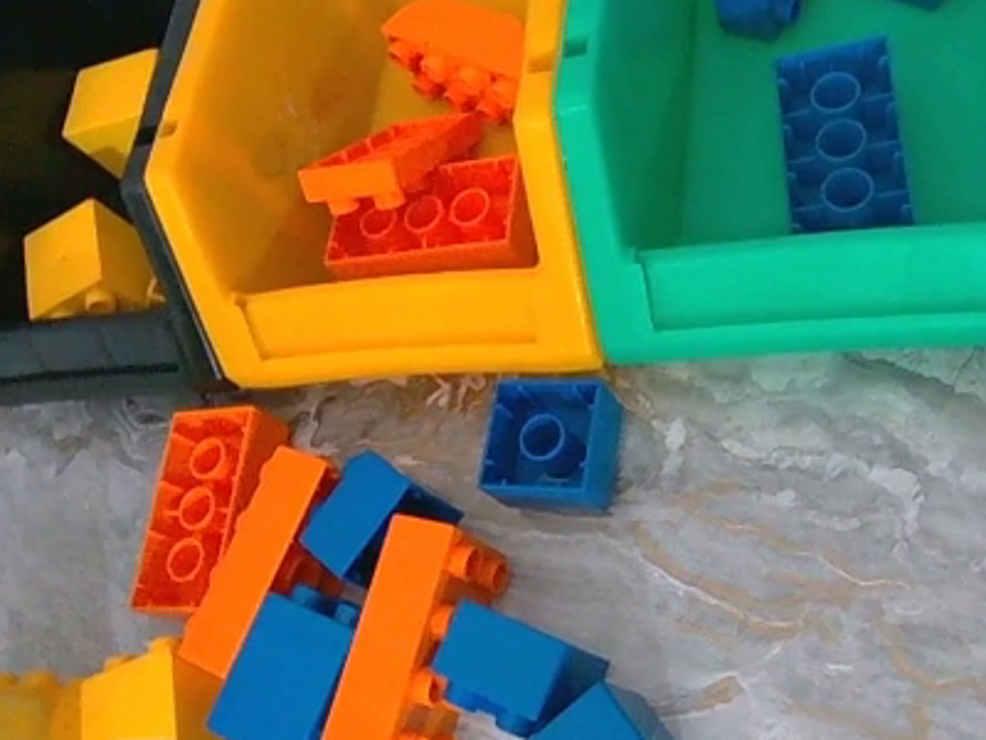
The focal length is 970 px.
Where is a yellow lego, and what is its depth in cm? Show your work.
Location: (112, 90)
Edges: (92, 156), (121, 56)
Size in the image = sqrt((121 - 92)^2 + (156 - 56)^2) = 104 px
Real size ≈ 3.9 cm
Distance from the camera = focal length * real size / size in the image = 970 * 3.9 / 104 = 36.4 cm
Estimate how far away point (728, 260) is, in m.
0.23
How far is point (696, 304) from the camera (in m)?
0.23
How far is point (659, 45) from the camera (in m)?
0.27
